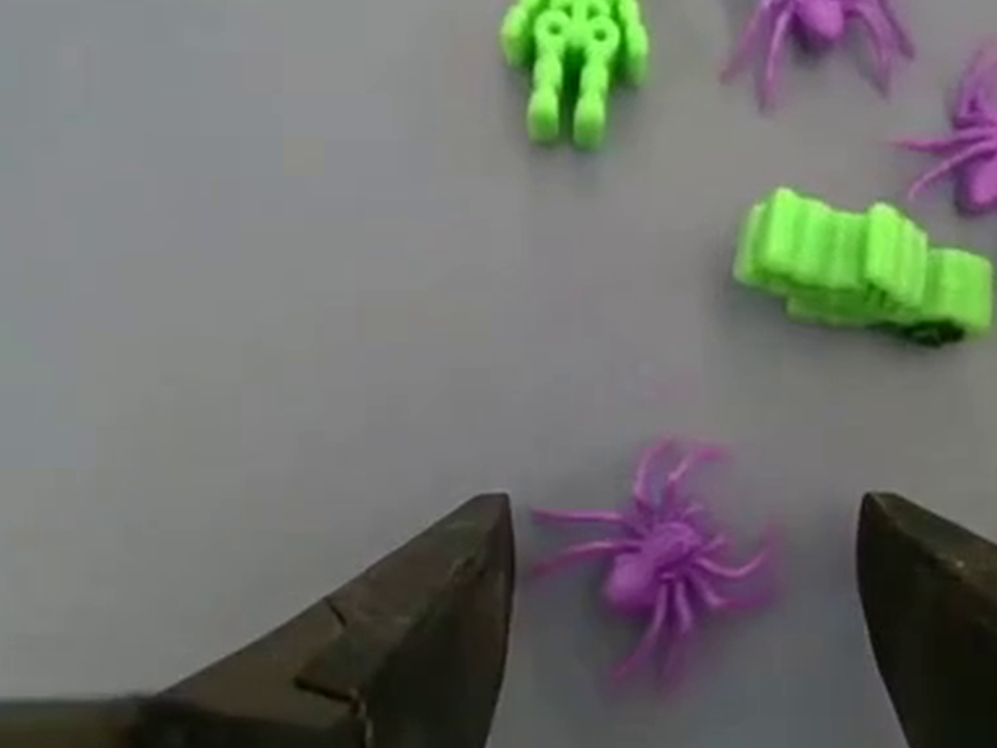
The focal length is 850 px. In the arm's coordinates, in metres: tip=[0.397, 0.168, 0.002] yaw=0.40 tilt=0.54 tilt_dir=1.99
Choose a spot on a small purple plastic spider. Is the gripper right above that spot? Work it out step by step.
Small purple plastic spider: at (663, 554)
Spot straight below the gripper: (690, 534)
Offset right in the picture ≈ -0.004 m
Offset up in the picture ≈ -0.003 m
Picture right, in the arm's axes = (cos(yaw), sin(yaw)) = (cos(0.40), sin(0.40)) = (0.921, 0.389)
Picture up, in the arm's axes = (-sin(yaw), cos(yaw)) = (-0.389, 0.921)
Move = offset right * picture right + offset up * picture up = -0.004 * (0.921, 0.389) + (-0.003) * (-0.389, 0.921) = (-0.003, -0.004) m
Goal = tip + move = (0.397, 0.168) + (-0.003, -0.004) = (0.394, 0.164) m
Length of the move = sqrt((-0.003)^2 + (-0.004)^2) = 0.005 m
Lined up (within 0.02 m)? 0.005 < 0.02, so yes
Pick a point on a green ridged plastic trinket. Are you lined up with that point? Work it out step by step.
Green ridged plastic trinket: at (863, 266)
Spot straight below the gripper: (690, 534)
Offset right in the picture ≈ 0.020 m
Offset up in the picture ≈ 0.033 m
Picture right, in the arm's axes = (cos(yaw), sin(yaw)) = (cos(0.40), sin(0.40)) = (0.921, 0.389)
Picture up, in the arm's axes = (-sin(yaw), cos(yaw)) = (-0.389, 0.921)
Move = offset right * picture right + offset up * picture up = 0.020 * (0.921, 0.389) + 0.033 * (-0.389, 0.921) = (0.006, 0.038) m
Goal = tip + move = (0.397, 0.168) + (0.006, 0.038) = (0.403, 0.206) m
Length of the move = sqrt(0.006^2 + 0.038^2) = 0.038 m
Lined up (within 0.02 m)? 0.038 >= 0.02, so no
